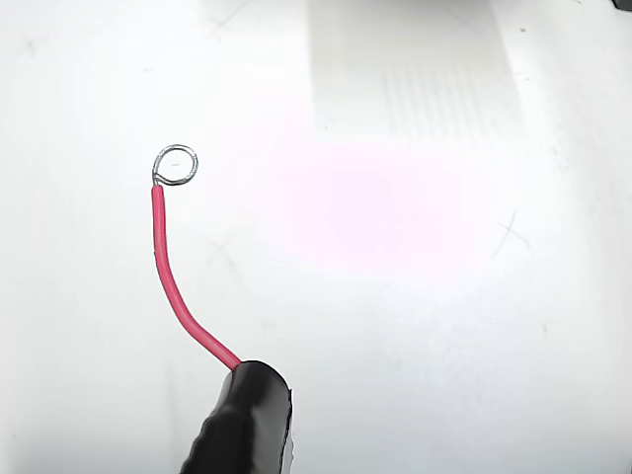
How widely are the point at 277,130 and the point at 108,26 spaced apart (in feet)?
0.350

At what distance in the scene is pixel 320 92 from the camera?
28.1 centimetres

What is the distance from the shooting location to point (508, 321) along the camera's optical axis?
241 mm

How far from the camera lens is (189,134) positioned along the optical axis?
26.9 centimetres

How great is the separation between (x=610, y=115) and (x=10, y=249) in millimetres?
268

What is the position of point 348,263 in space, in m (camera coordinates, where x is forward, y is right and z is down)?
(0.248, 0.005, 0.008)

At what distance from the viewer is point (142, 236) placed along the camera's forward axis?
0.249m

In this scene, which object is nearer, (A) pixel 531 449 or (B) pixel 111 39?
(A) pixel 531 449

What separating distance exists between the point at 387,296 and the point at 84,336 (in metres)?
0.112

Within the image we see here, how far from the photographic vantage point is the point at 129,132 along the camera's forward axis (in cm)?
26.9

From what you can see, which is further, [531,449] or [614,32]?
[614,32]

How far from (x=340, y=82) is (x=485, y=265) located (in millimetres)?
99

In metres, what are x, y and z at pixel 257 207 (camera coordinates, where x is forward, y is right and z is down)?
(0.256, -0.029, -0.012)

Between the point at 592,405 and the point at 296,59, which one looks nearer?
the point at 592,405

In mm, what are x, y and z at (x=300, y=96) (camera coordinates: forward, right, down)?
(280, -14, -60)

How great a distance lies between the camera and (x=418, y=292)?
244 mm

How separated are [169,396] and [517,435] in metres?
0.123

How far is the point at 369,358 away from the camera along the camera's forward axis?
0.234 m

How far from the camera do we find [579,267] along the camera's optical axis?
25.2cm

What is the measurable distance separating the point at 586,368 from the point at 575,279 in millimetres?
36

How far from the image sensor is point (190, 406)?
0.224m
